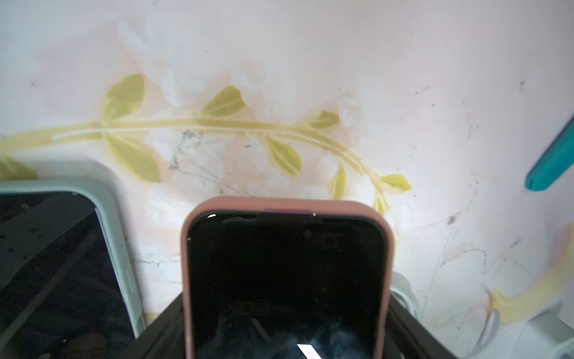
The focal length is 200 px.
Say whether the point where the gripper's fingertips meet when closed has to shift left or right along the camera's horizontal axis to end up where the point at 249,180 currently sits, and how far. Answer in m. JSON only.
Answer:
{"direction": "left", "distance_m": 0.020}

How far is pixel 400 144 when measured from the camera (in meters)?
0.14

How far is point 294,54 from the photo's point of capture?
0.343ft

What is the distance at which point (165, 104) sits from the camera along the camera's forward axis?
98mm

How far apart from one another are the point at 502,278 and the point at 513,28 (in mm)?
251

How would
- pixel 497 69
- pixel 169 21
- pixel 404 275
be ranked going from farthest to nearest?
1. pixel 404 275
2. pixel 497 69
3. pixel 169 21

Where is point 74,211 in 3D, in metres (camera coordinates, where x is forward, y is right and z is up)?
(0.094, -0.098, -0.016)

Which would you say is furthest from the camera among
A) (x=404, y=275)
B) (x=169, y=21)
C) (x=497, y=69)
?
(x=404, y=275)

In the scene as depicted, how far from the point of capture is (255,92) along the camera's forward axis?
0.348ft

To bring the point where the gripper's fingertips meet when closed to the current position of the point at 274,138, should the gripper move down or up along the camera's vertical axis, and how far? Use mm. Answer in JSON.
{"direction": "up", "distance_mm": 70}

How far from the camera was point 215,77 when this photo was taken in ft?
0.33

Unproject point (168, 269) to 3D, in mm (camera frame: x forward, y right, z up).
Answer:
(129, -73, -57)

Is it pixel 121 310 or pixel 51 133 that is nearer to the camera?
pixel 51 133

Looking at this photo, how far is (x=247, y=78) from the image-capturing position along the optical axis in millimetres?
103

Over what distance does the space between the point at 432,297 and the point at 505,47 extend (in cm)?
21.5

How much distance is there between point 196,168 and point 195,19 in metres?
0.07

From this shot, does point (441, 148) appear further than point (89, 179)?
Yes

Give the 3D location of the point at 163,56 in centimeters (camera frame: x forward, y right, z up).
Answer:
(9.2, -5.5, 5.1)

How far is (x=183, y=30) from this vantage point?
0.297ft

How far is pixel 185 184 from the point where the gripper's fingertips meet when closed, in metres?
0.07

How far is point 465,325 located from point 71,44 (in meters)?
0.42

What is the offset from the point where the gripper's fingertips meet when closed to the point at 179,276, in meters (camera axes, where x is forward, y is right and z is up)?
(0.037, -0.068, -0.012)

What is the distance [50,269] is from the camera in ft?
0.33

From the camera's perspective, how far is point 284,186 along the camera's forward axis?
5.04 inches

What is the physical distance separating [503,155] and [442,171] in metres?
0.06

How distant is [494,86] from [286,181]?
0.524 ft
